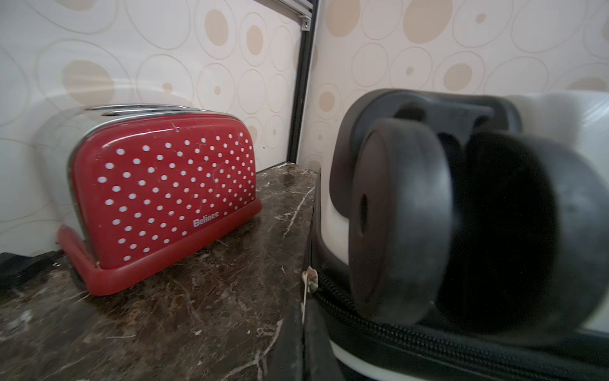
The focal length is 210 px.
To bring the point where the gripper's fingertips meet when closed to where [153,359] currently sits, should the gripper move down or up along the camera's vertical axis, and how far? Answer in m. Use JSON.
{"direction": "down", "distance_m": 0.111}

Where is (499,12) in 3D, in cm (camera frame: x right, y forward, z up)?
(42.9, 46.2, 35.9)

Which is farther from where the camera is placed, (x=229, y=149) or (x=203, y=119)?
(x=229, y=149)

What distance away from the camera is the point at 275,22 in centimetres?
56.1

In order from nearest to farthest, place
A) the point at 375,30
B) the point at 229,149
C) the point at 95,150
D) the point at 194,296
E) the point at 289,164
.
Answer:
1. the point at 95,150
2. the point at 194,296
3. the point at 229,149
4. the point at 375,30
5. the point at 289,164

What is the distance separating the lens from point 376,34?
587mm

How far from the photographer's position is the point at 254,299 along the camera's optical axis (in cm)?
28.9

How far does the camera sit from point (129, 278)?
10.24 inches

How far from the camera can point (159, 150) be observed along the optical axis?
25.6cm

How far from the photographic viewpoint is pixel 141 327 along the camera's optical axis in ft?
0.79

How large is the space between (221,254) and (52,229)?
0.25m

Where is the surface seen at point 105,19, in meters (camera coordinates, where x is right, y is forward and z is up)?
(-0.279, 0.302, 0.227)

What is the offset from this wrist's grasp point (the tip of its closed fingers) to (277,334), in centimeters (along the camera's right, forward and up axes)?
(-3.0, 16.1, -11.2)

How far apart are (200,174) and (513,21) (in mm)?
694

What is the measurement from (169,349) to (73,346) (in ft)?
0.30

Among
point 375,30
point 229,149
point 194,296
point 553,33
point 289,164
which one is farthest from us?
point 289,164

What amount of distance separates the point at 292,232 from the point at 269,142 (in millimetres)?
369

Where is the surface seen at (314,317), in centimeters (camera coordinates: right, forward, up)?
(0.4, 7.9, -4.5)

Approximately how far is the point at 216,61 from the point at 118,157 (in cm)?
32.8

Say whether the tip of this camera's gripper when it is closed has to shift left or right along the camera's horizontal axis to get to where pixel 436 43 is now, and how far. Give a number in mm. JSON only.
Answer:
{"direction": "right", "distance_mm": 334}

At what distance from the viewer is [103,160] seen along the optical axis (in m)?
0.22

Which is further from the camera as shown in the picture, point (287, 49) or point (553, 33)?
point (287, 49)

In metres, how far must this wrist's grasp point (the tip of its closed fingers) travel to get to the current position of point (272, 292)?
0.23

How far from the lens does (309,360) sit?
63mm

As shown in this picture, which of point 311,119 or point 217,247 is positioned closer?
point 217,247

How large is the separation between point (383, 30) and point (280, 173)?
46.4 cm

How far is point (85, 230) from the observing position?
0.760 ft
